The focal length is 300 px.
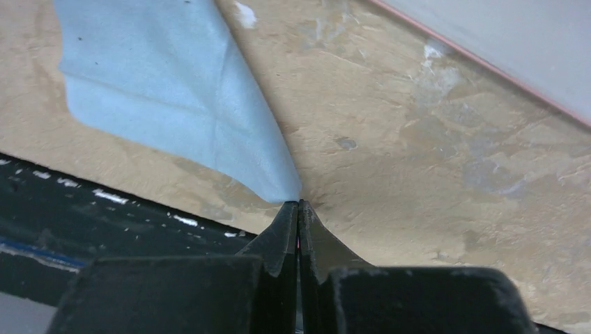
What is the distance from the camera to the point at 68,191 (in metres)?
0.165

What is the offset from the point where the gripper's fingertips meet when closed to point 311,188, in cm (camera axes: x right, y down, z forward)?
(0.7, -1.7, 0.9)

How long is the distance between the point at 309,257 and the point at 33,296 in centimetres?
23.2

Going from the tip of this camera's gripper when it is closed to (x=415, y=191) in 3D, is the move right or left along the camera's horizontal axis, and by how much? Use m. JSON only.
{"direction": "right", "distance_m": 0.060}

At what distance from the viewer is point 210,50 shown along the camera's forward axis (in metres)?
0.123

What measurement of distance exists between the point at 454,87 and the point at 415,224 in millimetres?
74

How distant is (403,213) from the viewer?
6.32 inches

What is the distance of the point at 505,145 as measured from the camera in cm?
13.8

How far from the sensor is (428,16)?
0.373ft

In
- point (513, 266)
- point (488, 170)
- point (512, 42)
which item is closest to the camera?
point (512, 42)

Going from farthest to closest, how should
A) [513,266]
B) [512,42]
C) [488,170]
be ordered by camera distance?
[513,266], [488,170], [512,42]

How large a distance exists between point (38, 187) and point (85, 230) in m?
0.034

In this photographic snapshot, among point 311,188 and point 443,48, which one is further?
point 311,188

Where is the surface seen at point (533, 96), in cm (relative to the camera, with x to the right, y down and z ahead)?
(9.9, -3.2, 12.7)

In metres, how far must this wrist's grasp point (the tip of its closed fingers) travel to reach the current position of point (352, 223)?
0.035

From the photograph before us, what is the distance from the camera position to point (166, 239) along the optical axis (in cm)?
17.7

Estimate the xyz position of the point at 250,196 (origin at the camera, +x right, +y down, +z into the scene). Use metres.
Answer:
(-0.027, 0.014, 0.162)

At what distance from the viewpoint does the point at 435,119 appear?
13.5 cm

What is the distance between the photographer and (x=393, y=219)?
163 mm

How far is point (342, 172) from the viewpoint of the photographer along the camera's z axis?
0.151m

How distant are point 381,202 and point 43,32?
0.173 meters

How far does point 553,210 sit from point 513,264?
4.0cm

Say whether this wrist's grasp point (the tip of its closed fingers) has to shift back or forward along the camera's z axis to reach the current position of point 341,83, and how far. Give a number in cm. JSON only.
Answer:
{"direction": "back", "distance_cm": 1.8}

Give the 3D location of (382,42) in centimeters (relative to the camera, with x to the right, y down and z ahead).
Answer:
(3.3, -5.2, 12.1)

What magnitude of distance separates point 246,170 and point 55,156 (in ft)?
0.342

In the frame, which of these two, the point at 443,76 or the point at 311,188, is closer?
the point at 443,76

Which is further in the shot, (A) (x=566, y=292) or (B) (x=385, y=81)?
(A) (x=566, y=292)
